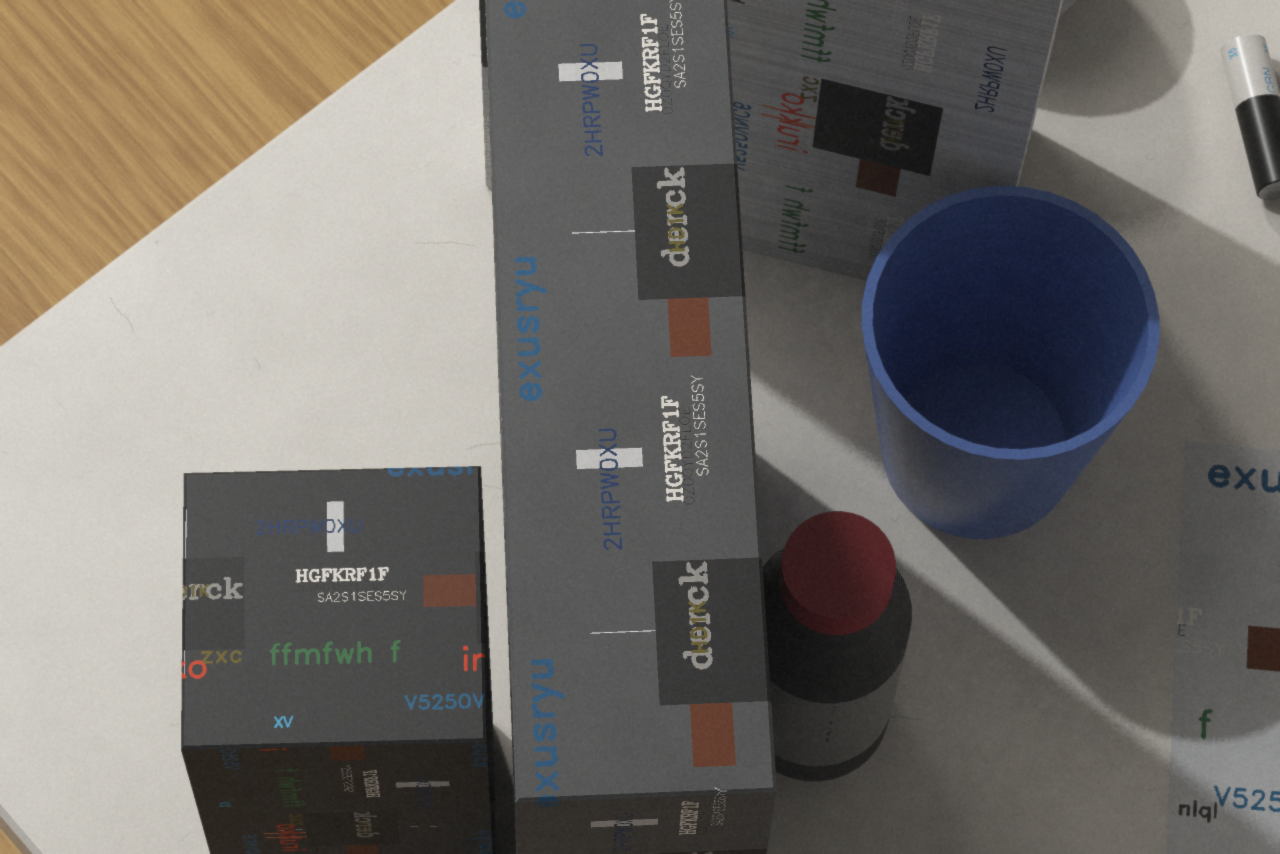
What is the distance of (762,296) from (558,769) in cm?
37.3

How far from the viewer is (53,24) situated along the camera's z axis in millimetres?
1944

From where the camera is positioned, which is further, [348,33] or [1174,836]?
[348,33]

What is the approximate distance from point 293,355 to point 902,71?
0.222 metres

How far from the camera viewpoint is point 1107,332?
1.164 m

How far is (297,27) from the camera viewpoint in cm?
194.6

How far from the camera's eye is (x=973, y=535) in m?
1.201

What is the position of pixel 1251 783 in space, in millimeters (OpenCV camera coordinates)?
(176, 102, 1178)

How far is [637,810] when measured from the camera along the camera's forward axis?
2.919 feet

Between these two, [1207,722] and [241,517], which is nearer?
[241,517]

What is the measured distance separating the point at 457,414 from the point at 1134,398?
0.212 metres

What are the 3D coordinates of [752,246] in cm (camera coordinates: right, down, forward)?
(3.4, -5.4, 123.4)

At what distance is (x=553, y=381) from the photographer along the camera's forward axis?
916mm

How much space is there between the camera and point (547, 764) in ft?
2.895

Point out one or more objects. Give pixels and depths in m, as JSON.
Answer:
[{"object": "box", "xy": [338, 661], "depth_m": 0.974}, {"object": "battery", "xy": [1256, 108], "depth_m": 1.244}]

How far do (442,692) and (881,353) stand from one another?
0.238 metres

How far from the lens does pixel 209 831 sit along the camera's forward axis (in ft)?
3.374

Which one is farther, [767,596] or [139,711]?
[139,711]
